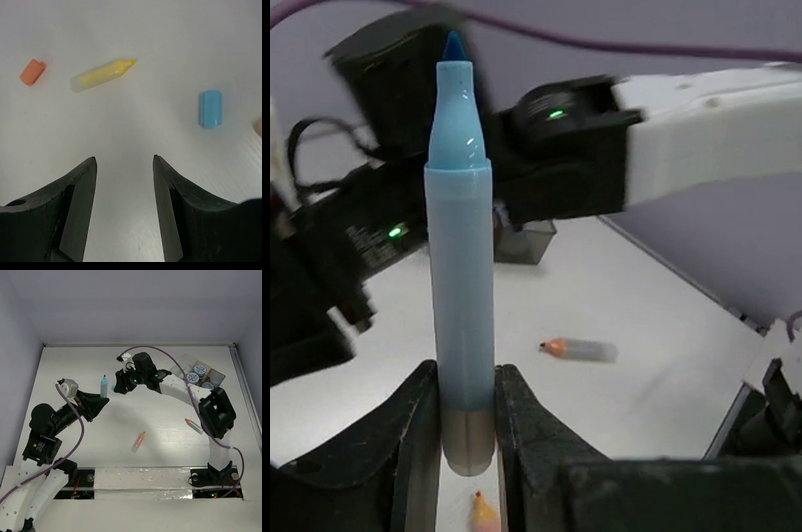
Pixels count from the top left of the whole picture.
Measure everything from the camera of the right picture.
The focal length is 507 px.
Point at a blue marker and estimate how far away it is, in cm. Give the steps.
Location: (458, 257)
Edge pixels: (430, 256), (492, 255)
Size in the image = sqrt((492 - 430)^2 + (256 - 255)^2) = 62 px
Physical size ≈ 1.3 cm
Distance = focal length * physical size / size in the image = 507 * 1.3 / 62 = 10.6 cm
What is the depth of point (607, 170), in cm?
27.7
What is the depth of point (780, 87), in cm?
26.6
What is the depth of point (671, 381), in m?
0.638
